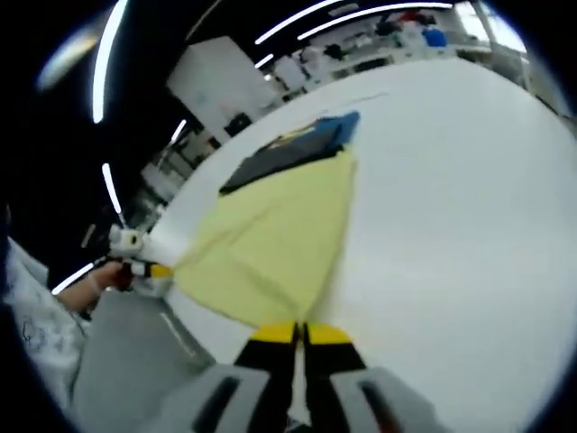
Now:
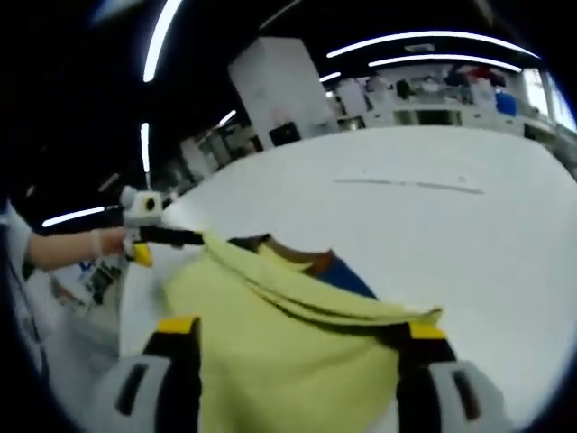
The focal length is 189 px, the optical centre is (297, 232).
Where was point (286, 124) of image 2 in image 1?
[237, 116]
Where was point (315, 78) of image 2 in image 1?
[250, 66]
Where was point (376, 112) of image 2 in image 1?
[315, 78]
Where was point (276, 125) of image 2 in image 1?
[228, 121]
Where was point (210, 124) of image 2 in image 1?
[163, 145]
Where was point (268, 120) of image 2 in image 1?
[219, 118]
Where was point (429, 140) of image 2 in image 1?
[355, 82]
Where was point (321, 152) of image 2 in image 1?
[277, 119]
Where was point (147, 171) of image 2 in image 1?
[119, 212]
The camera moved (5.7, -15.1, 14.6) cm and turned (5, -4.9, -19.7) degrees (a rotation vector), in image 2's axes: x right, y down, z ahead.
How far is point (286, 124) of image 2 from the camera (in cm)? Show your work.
In image 1: (237, 116)
Lens distortion: too large to triangulate
Depth ≈ 236.6 cm
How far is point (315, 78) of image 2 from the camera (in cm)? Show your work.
In image 1: (250, 66)
Lens distortion: too large to triangulate
Depth ≈ 246.2 cm
